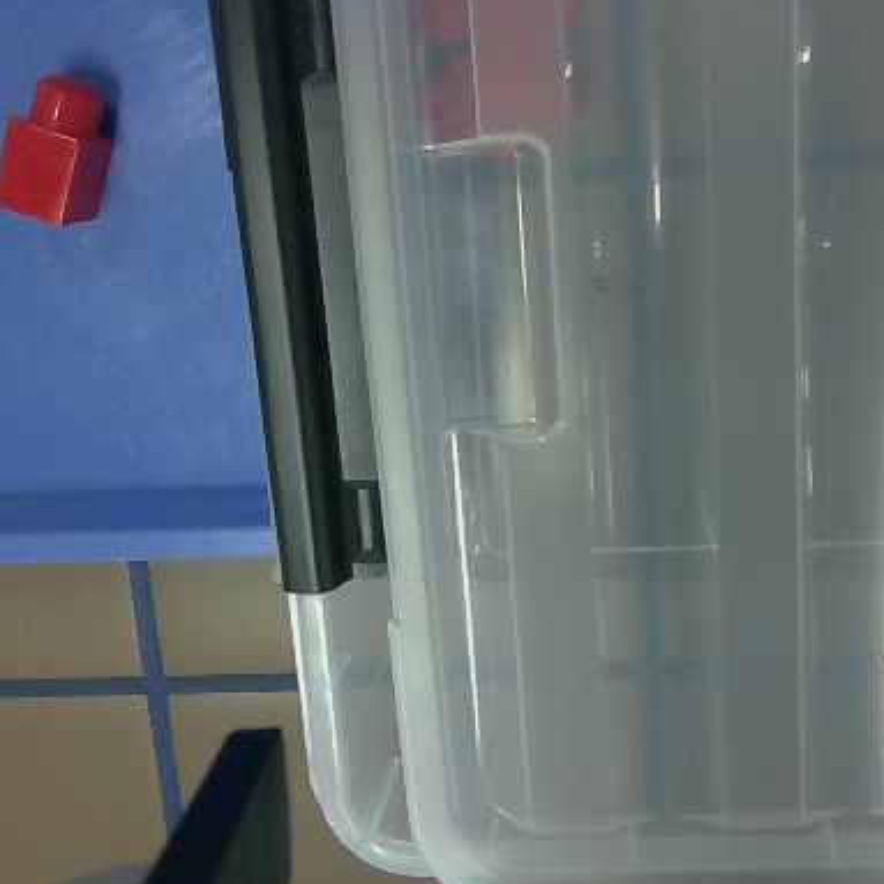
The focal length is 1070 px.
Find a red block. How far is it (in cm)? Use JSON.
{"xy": [51, 162], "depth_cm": 43.2}
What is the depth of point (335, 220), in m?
0.292
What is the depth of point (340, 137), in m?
0.288
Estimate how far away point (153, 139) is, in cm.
45.8
